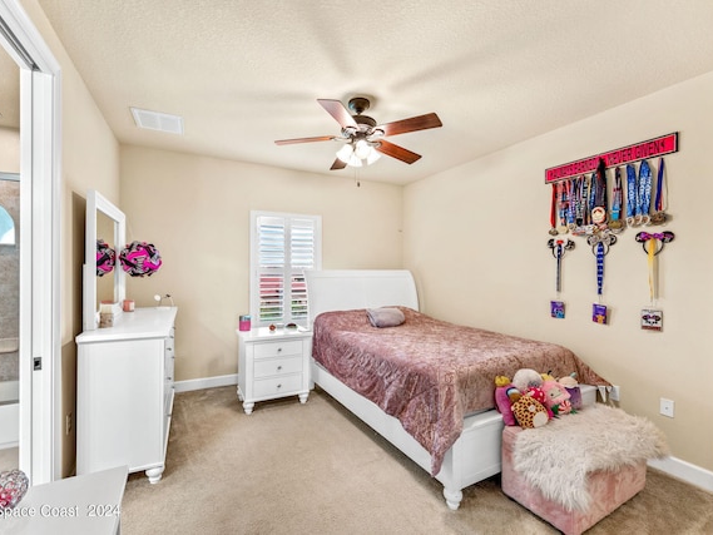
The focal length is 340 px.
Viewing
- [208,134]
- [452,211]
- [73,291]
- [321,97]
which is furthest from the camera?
[452,211]

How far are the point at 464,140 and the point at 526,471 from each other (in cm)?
268

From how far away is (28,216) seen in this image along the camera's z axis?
1592 millimetres

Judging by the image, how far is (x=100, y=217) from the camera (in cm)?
232

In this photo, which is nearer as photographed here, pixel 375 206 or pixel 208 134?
pixel 208 134

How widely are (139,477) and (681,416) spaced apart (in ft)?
11.6

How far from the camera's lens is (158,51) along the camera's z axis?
1905mm

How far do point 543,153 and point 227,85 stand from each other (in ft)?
8.78

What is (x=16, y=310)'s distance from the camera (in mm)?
1534

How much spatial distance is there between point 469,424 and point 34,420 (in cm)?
229

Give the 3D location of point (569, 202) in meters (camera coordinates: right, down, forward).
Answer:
(1.76, -0.54, 2.87)

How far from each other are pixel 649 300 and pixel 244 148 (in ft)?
11.8

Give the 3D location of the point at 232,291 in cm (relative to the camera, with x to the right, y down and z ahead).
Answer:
(-139, 27, 375)

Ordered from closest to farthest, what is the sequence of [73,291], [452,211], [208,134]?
[73,291], [208,134], [452,211]

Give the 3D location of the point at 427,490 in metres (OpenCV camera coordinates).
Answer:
(0.43, 1.37, 2.10)

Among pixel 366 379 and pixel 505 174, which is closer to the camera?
pixel 366 379

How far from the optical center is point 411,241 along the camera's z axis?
4.77 metres

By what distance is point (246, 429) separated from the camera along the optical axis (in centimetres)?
278

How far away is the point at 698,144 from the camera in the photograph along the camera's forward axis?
7.27ft

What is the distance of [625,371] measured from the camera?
2554 millimetres

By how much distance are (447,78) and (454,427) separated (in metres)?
2.13

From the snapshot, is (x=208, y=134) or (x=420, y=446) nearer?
(x=420, y=446)

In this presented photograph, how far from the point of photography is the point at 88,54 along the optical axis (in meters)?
1.91
